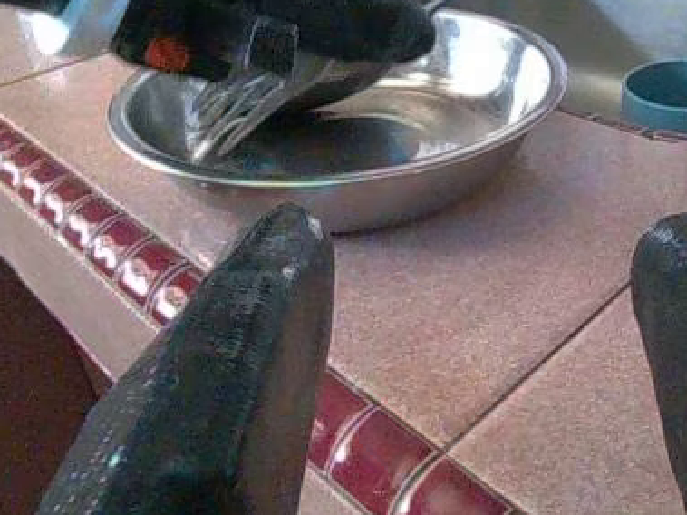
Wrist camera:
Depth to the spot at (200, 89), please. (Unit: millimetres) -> Its depth is about 268 mm.
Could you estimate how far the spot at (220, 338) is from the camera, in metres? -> About 0.069 m from the camera.
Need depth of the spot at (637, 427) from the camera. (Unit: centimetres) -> Looks like 14.9 cm.
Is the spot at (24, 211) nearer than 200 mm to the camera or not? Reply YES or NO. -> NO
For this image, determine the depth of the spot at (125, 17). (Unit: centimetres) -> 19.1 cm or so.
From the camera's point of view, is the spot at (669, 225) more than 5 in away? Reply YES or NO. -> NO
